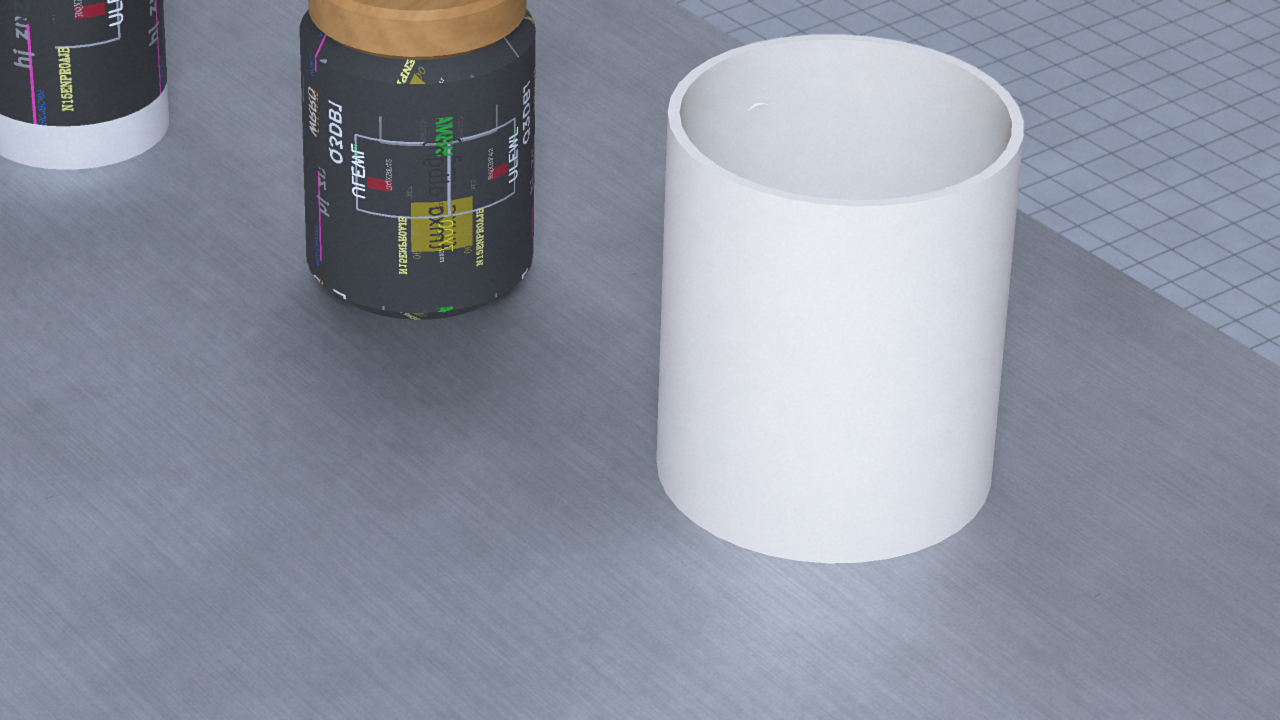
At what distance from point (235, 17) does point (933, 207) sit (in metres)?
0.372

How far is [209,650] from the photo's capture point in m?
0.898

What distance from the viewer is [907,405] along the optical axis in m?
0.913

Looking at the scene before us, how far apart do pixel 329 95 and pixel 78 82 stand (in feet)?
0.395

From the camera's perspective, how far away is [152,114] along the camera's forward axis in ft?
3.630

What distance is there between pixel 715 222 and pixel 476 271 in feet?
0.459

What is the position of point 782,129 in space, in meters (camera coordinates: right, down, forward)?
(0.038, -0.061, 0.964)

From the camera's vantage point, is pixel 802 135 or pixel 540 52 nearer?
pixel 802 135

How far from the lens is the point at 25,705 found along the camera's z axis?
0.878 meters

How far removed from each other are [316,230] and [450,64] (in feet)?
0.237

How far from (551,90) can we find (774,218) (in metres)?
0.275

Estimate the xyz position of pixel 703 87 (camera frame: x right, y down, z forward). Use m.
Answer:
(0.016, -0.071, 0.937)

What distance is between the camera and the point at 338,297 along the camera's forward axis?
104.0 centimetres

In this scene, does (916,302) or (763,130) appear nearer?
(916,302)

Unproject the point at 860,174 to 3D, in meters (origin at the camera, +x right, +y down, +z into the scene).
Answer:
(0.059, -0.050, 0.973)

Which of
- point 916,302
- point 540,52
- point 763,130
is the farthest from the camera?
point 540,52

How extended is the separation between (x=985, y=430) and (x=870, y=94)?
95 millimetres

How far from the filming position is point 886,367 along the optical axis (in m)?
0.905

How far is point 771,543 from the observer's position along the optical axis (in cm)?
93.6

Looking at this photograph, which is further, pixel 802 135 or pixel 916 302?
pixel 802 135

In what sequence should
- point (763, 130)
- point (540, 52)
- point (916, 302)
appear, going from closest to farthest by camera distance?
point (916, 302) → point (763, 130) → point (540, 52)

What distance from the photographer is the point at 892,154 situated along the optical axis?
0.966 metres

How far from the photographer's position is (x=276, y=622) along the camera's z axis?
35.77 inches
